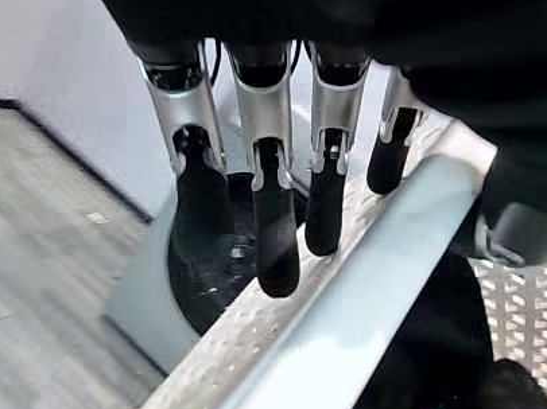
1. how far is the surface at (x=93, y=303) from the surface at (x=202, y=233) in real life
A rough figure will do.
Roughly 117 cm in a straight line.
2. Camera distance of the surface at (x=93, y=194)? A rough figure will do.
It's 158 cm away.
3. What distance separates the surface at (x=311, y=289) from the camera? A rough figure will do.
Close to 12 cm.
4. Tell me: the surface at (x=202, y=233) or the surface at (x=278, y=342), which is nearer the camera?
The closer one is the surface at (x=278, y=342).
